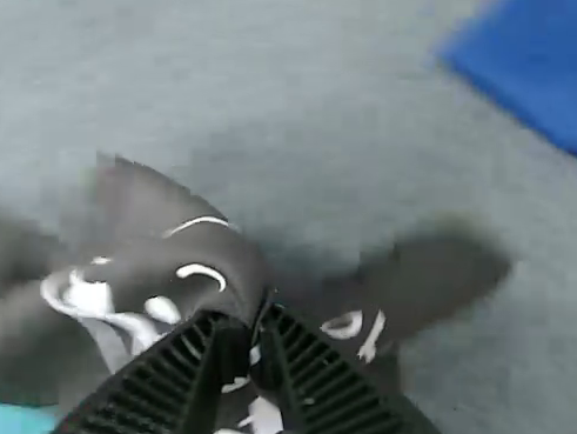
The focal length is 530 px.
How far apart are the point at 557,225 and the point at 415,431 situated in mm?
300

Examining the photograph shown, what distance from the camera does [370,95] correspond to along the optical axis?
382 millimetres

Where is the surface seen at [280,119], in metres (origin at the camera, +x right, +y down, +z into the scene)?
(-0.006, -0.069, 0.379)

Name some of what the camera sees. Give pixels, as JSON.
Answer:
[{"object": "dark grey shirt", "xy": [143, 258]}]

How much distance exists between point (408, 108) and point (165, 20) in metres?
0.199

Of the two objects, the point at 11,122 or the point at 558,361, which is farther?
the point at 11,122

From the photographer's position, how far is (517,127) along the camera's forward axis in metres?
0.368

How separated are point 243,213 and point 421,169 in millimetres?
122

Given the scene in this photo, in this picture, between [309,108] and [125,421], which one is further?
[309,108]

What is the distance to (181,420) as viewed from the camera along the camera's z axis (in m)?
0.088

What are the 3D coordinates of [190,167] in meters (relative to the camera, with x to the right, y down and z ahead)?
(-0.068, -0.034, 0.369)

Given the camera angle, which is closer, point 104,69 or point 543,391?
point 543,391

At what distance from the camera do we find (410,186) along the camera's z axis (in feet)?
1.170

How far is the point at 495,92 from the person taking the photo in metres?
0.364

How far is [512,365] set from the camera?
12.40 inches

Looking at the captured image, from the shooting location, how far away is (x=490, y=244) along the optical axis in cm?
34.0

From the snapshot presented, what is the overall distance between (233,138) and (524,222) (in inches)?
7.85

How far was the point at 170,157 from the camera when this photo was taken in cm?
37.2
